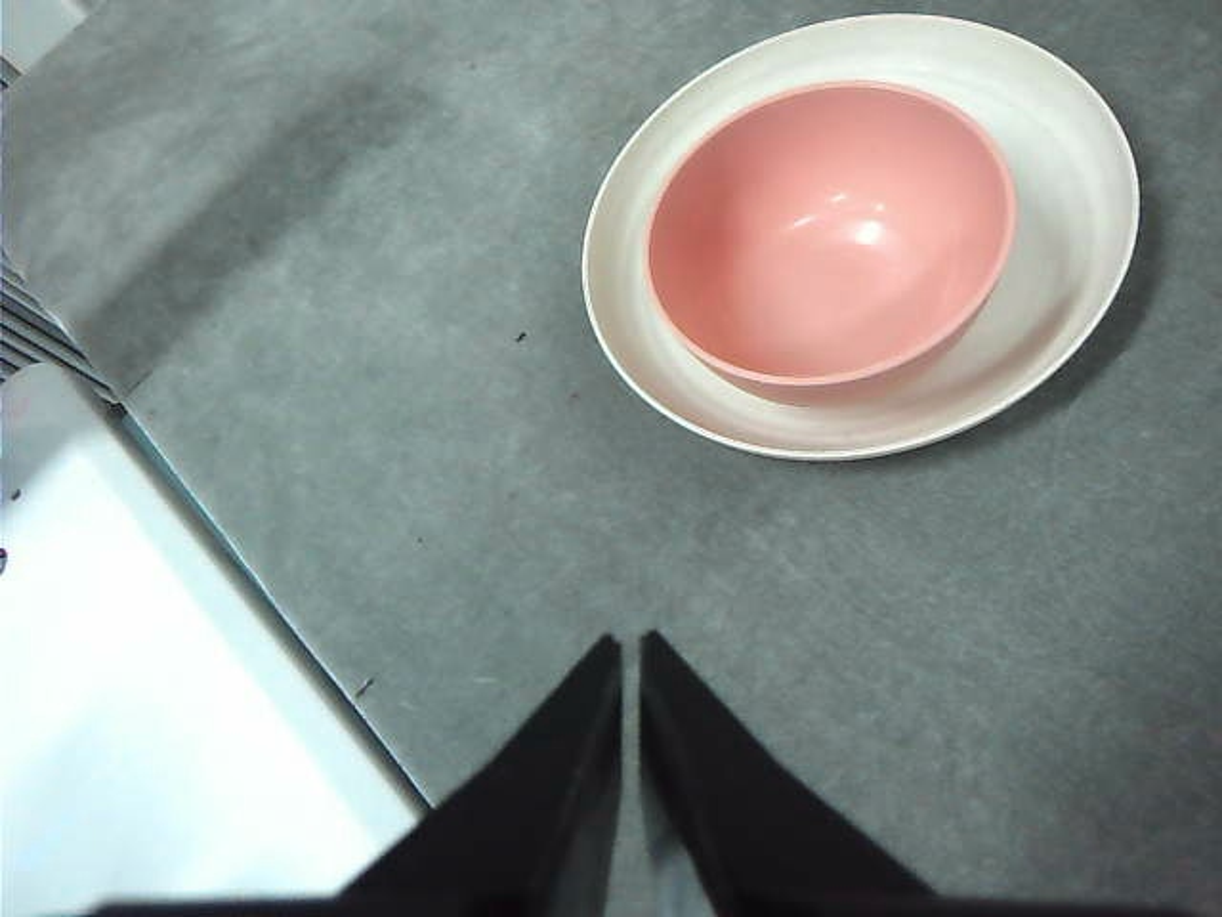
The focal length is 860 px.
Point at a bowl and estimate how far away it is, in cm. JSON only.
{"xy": [831, 230], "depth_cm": 35.0}
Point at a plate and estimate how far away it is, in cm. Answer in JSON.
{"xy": [1070, 251], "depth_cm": 30.2}
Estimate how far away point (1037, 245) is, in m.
0.309
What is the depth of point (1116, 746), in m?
0.249
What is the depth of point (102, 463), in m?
0.422
